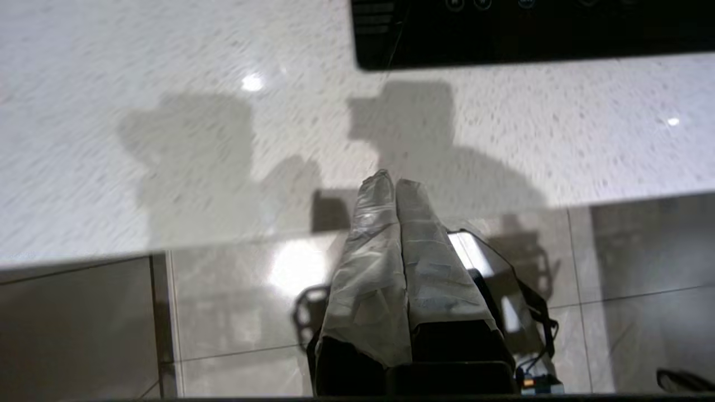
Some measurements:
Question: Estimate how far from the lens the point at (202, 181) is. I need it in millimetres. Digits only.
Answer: 222

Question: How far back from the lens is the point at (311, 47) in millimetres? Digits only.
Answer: 233

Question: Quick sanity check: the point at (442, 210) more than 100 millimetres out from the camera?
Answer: Yes

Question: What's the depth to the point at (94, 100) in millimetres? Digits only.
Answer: 217

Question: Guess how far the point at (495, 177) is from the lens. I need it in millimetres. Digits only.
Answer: 238

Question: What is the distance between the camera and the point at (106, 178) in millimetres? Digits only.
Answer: 215

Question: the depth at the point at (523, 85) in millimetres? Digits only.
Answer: 239

